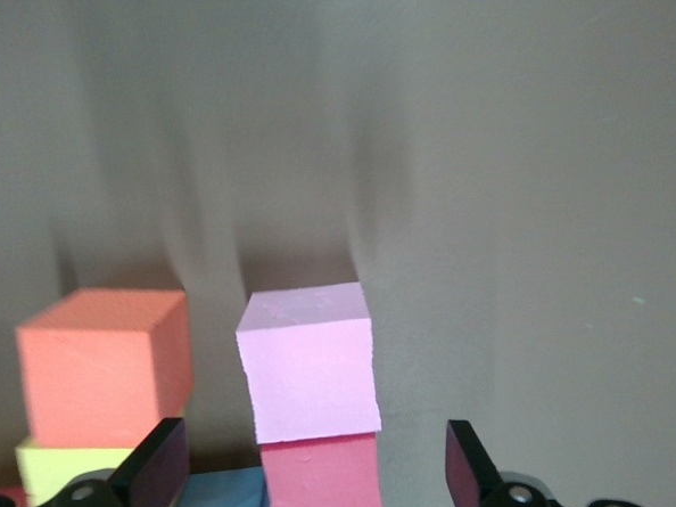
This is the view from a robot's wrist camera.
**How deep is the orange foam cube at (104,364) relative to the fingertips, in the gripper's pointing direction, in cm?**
3.8

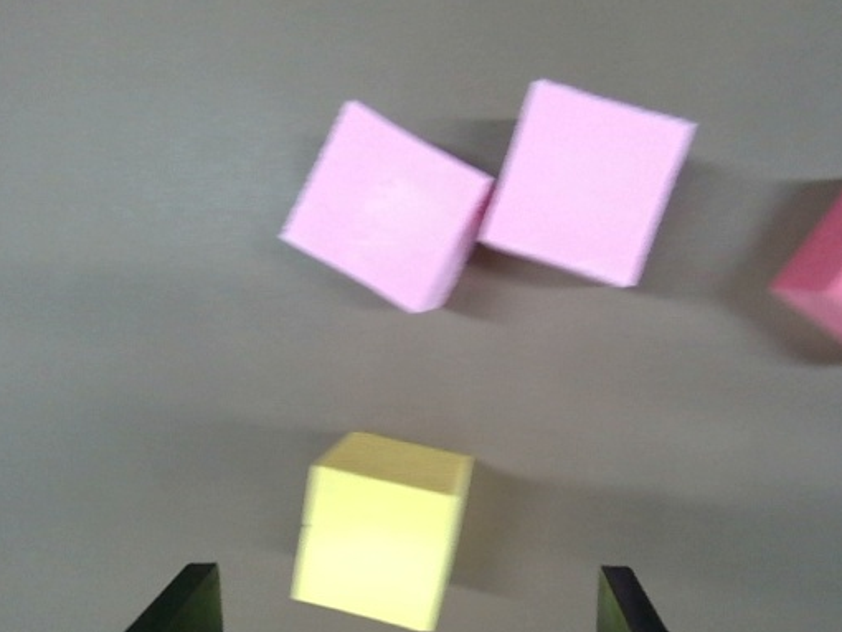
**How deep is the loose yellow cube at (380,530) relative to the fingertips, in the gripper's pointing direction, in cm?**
10.2

